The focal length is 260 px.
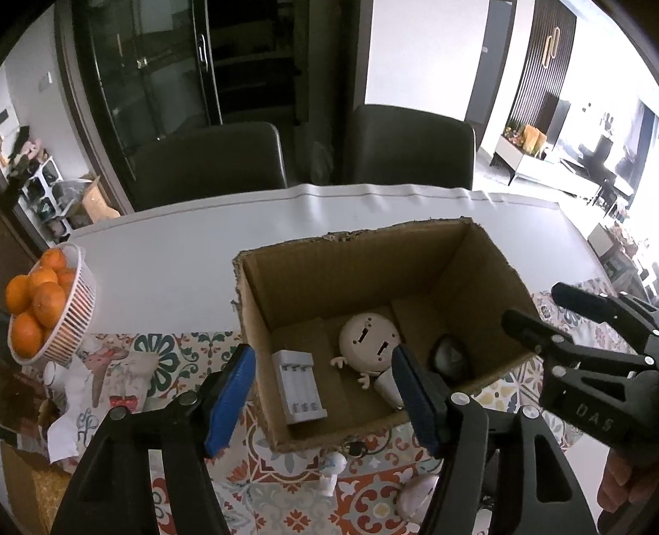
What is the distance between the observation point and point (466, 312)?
275 millimetres

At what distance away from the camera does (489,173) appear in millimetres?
2153

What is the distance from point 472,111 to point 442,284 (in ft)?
11.593

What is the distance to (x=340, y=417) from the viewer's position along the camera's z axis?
24.3cm

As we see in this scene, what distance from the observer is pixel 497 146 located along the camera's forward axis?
2.037 m

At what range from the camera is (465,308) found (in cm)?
27.6

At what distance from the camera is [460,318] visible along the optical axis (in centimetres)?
28.7

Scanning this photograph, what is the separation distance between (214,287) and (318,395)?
217 mm

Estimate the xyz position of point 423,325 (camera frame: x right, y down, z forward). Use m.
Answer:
(0.122, 0.074, 0.316)

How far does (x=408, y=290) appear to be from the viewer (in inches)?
12.64

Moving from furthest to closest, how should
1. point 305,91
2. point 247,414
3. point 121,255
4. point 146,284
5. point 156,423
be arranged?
point 305,91 > point 121,255 > point 146,284 > point 247,414 > point 156,423

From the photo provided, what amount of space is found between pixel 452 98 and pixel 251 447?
5.206 feet

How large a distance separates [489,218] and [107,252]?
81.3 cm

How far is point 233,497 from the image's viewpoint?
0.607 ft

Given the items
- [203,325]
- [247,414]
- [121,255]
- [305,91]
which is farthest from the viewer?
[305,91]

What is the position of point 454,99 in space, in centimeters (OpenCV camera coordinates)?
(67.5, -92.0, 107.2)

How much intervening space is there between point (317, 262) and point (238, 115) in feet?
8.320

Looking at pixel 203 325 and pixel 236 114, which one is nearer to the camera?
pixel 203 325

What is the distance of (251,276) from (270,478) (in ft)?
0.717

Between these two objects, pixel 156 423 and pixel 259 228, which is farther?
pixel 259 228

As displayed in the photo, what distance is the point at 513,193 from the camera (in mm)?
1888

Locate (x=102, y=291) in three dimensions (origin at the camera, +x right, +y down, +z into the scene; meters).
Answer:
(-0.410, 0.036, 0.334)

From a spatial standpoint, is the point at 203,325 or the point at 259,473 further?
the point at 203,325
